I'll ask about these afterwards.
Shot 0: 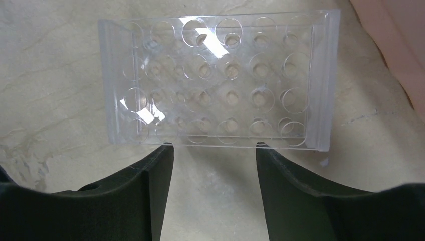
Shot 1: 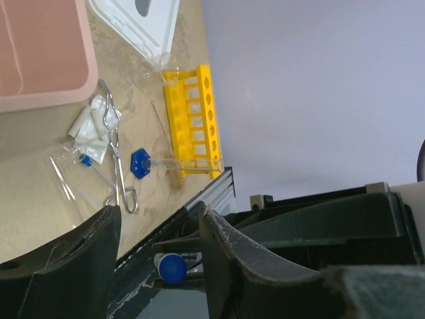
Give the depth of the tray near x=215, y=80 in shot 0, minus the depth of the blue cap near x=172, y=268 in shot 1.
0.9 inches
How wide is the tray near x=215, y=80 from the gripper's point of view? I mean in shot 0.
3.6 inches
